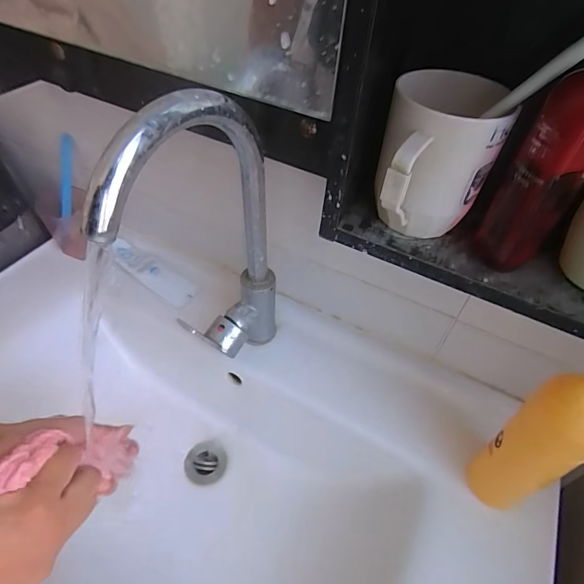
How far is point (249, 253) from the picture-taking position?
1.485 ft

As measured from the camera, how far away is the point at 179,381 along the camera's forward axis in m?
0.61

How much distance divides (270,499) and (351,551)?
12.6 centimetres

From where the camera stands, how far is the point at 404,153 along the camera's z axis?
9.95 inches

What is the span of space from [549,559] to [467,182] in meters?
0.38

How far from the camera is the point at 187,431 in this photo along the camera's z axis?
0.60 m

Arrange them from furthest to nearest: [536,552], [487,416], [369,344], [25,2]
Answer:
[25,2] → [369,344] → [487,416] → [536,552]

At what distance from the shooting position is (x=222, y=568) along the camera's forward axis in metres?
0.47

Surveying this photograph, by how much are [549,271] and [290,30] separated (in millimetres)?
255

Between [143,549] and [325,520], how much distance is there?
0.730 ft

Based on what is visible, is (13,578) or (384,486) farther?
(384,486)

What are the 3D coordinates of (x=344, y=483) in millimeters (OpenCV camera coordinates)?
(68, 247, 523)

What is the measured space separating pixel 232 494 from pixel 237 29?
537 millimetres

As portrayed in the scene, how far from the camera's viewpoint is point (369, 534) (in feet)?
1.54

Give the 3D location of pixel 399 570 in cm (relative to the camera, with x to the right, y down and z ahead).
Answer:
(11.4, 29.7, 43.1)

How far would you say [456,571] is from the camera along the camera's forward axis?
0.41 meters

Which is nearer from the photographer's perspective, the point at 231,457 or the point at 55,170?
the point at 231,457

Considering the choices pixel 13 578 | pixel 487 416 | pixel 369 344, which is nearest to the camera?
pixel 13 578

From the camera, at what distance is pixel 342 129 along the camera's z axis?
0.27 meters

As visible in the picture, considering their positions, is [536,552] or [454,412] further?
[454,412]

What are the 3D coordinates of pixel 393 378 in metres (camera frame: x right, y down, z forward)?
(0.135, 0.115, 0.534)

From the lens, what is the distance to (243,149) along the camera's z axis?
346 mm

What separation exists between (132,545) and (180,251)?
0.39 meters
